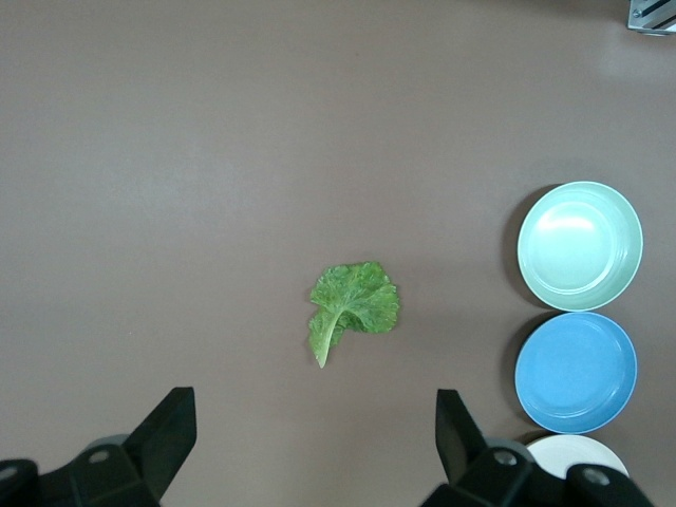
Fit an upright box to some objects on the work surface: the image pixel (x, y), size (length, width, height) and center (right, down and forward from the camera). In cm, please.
1. green lettuce leaf: [361, 298]; [15.0, 11.8, 2.8]; [1.3, 7.9, 61.4] cm

